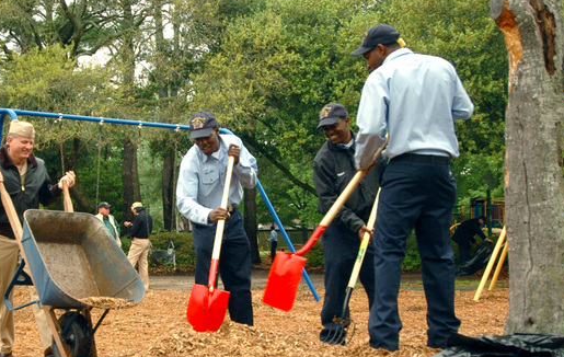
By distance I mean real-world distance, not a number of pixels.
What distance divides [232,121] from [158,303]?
25.9ft

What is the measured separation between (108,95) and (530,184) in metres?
14.6

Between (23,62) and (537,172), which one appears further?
(23,62)

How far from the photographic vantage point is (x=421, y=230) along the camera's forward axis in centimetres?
435

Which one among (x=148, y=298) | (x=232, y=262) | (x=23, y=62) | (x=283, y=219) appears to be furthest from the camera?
(x=283, y=219)

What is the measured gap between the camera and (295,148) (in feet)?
59.7

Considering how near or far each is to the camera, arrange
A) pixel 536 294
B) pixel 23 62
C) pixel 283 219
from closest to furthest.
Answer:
pixel 536 294
pixel 23 62
pixel 283 219

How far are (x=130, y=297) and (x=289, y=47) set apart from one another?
47.8ft

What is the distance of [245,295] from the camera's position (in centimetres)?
535

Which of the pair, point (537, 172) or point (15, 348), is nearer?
point (537, 172)

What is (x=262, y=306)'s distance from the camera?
9.63m

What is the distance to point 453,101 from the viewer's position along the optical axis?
4.42 metres

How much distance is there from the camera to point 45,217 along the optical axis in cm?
521

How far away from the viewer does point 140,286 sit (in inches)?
199

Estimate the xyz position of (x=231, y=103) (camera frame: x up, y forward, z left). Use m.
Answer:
(1.79, 17.81, 1.20)

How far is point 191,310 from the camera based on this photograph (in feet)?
15.1

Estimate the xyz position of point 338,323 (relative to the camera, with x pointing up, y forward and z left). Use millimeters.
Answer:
(-996, 5129, -391)

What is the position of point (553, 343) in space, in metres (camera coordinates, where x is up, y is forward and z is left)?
(-0.83, 3.78, -1.36)

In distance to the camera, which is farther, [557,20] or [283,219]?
[283,219]

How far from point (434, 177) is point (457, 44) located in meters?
11.9

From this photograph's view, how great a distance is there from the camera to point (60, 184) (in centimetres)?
549

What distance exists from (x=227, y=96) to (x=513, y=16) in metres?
13.8

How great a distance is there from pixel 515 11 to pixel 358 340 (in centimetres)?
245
